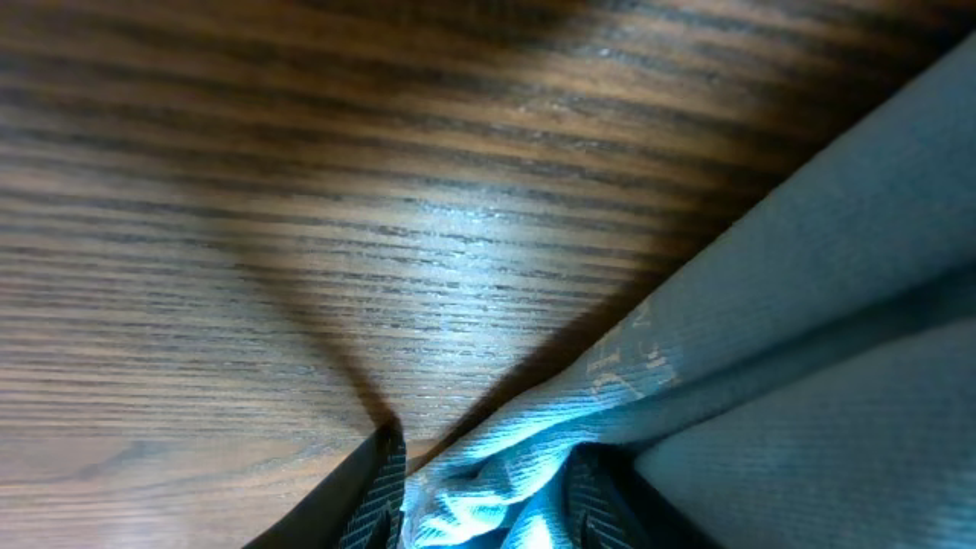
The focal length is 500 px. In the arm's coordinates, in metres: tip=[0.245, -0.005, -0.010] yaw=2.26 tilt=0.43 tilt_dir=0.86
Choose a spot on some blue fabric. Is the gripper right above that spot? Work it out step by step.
Blue fabric: pixel (734, 340)
Going straight down, the gripper lands at: (484, 451)
Error right in the picture ≈ 0.035 m
Error up in the picture ≈ 0.037 m
Picture right, in the arm's axes = (cos(yaw), sin(yaw)) = (cos(2.26), sin(2.26)) = (-0.636, 0.772)
Picture up, in the arm's axes = (-sin(yaw), cos(yaw)) = (-0.772, -0.636)
Move = error right × picture right + error up × picture up = 0.035 × (-0.636, 0.772) + 0.037 × (-0.772, -0.636) = (-0.051, 0.003) m
Target = tip + move = (0.245, -0.005) + (-0.051, 0.003) = (0.194, -0.002) m
Distance to move = √((-0.051)² + 0.003²) = 0.051 m
Lined up (within 0.02 m)? 0.051 ≥ 0.02, so no
